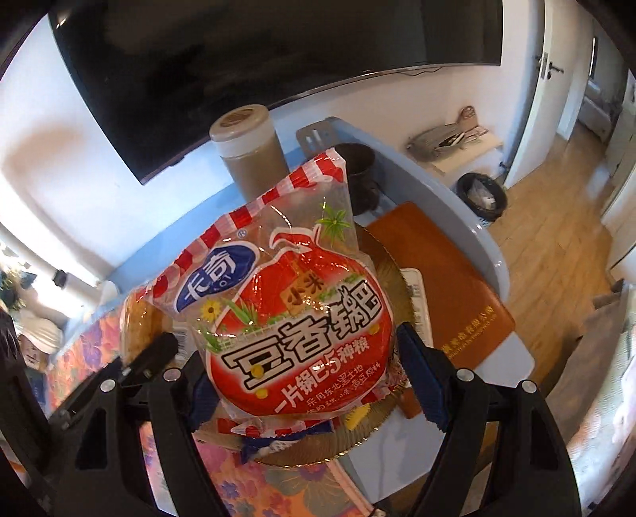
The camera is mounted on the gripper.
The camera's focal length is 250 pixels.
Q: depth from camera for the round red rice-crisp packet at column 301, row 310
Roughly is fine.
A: 86 mm.
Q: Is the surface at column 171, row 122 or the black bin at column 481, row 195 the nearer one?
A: The surface at column 171, row 122.
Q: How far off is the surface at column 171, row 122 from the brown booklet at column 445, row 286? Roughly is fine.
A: 408 mm.
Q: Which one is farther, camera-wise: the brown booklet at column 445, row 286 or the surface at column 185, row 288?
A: The brown booklet at column 445, row 286.
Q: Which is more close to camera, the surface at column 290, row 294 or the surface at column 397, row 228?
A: The surface at column 290, row 294.
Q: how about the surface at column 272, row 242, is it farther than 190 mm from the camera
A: No.
